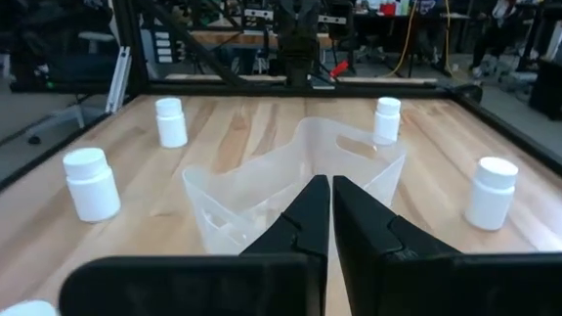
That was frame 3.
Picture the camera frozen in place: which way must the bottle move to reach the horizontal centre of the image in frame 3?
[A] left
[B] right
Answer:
[B]
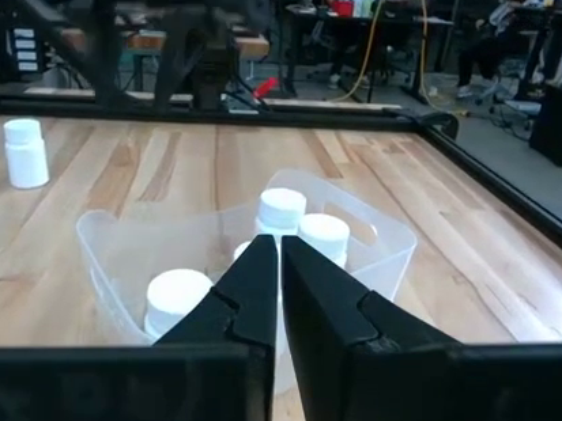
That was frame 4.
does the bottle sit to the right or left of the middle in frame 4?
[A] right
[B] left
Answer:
[B]
